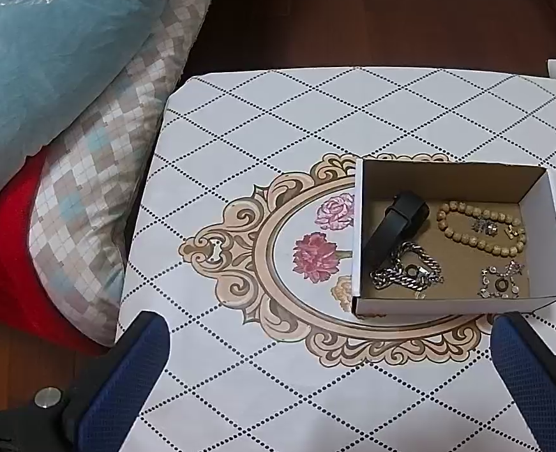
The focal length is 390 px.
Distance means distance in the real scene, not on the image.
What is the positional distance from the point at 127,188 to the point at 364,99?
30.9 centimetres

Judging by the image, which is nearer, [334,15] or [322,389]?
[322,389]

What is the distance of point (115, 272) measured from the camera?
43.0cm

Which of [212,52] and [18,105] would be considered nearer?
[18,105]

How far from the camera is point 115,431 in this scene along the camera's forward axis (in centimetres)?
7.9

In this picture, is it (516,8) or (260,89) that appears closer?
(260,89)

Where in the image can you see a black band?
[396, 223]

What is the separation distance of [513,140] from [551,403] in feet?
1.314

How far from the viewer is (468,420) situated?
0.287 metres

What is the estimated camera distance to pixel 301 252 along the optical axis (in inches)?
14.67

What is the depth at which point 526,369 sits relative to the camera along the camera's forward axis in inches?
3.14

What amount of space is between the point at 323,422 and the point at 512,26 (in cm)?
133.1

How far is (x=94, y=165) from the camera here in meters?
0.432

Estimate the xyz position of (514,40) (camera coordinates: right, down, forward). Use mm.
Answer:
(758, -602, 999)

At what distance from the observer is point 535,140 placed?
0.376 meters

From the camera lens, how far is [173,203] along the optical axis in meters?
0.415

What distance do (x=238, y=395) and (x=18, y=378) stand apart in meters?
0.887

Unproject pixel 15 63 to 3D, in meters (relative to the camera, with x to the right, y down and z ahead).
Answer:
(-0.311, -0.177, 0.350)
